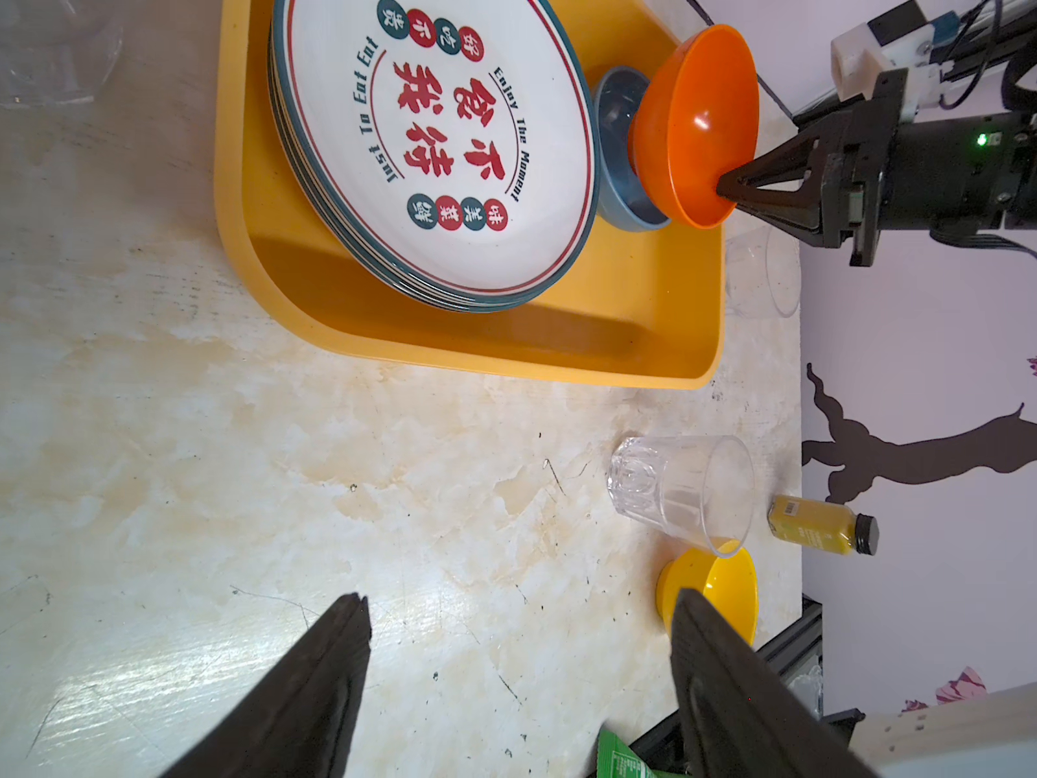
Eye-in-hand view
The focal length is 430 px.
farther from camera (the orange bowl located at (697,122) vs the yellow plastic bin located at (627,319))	The yellow plastic bin.
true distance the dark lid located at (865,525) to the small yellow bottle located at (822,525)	42 mm.
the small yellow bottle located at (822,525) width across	54 mm.
